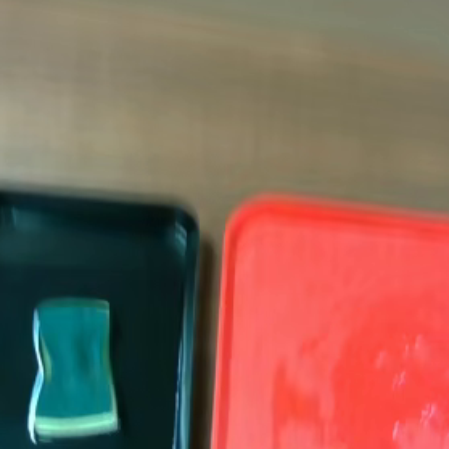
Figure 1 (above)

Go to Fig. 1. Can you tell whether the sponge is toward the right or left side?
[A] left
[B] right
A

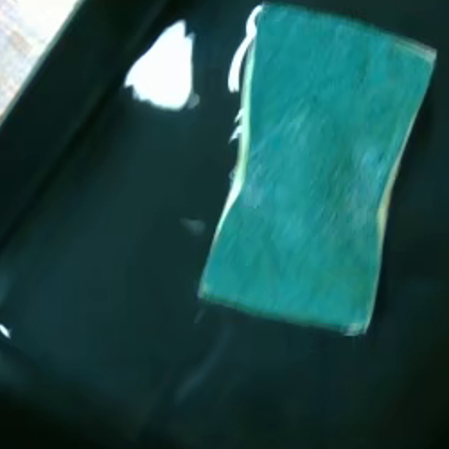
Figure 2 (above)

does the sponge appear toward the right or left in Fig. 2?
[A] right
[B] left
A

